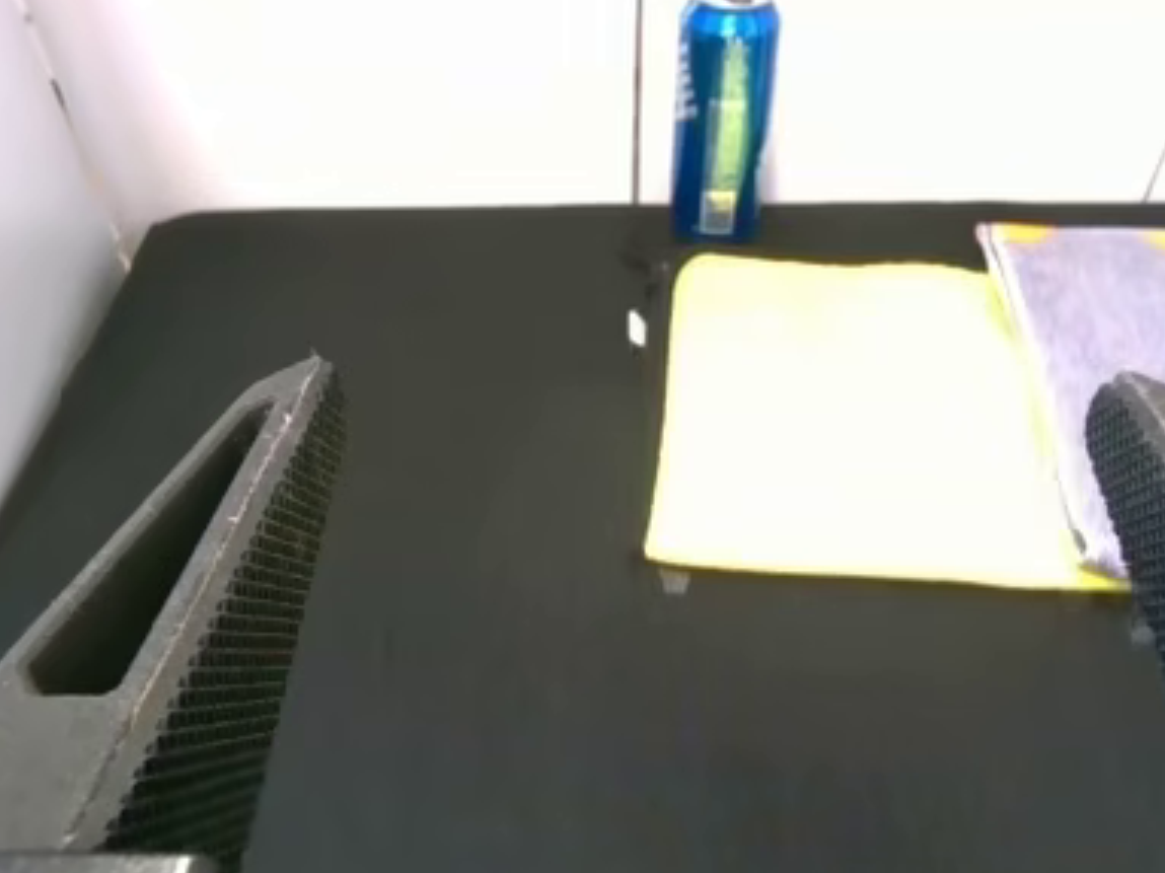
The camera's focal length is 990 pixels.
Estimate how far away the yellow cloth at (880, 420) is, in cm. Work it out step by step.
Actual size ~ 22.8 cm
Endpoints: (666, 407), (1046, 430)
Size in pixels = sqrt((1046 - 666)**2 + (430 - 407)**2) = 381 px
Distance from the camera = focal length * actual size / size in pixels = 990 * 22.8 / 381 = 59.2 cm
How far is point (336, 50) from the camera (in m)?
0.665
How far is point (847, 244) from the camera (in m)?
0.721
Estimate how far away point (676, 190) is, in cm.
69.3
